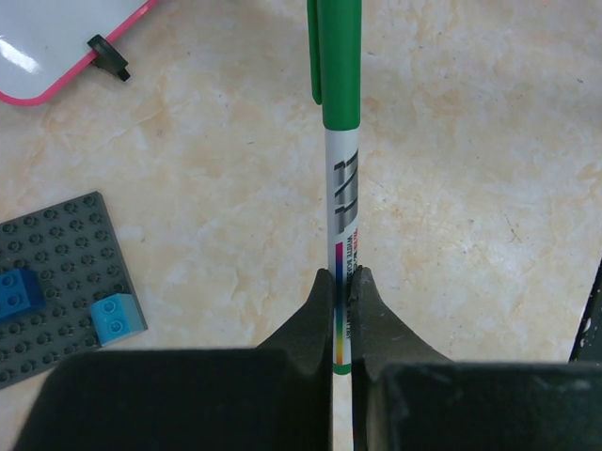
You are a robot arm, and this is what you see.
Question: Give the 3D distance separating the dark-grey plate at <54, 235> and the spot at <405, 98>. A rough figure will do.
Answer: 34 centimetres

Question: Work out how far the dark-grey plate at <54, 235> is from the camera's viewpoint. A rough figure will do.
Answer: 36 centimetres

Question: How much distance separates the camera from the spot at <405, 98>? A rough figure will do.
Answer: 41 centimetres

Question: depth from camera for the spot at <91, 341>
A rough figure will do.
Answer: 34 centimetres

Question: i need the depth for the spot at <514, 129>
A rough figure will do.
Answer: 40 centimetres

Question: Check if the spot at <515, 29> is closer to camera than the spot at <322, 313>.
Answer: no

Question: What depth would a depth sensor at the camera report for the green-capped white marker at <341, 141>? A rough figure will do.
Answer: 11 centimetres

